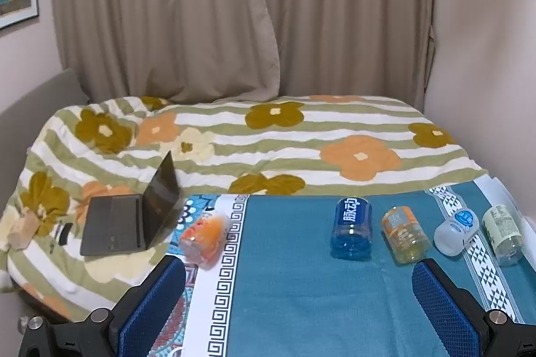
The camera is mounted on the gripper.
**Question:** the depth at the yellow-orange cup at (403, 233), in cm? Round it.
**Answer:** 38 centimetres.

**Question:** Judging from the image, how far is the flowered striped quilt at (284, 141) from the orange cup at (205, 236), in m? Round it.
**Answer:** 0.69 metres.

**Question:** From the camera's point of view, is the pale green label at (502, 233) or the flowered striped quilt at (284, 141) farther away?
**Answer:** The flowered striped quilt.

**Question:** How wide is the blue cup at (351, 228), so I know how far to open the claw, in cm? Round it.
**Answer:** 6 centimetres.

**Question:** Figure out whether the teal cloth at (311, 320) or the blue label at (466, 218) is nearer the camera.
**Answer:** The teal cloth.

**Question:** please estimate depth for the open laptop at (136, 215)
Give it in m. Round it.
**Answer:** 0.74 metres.

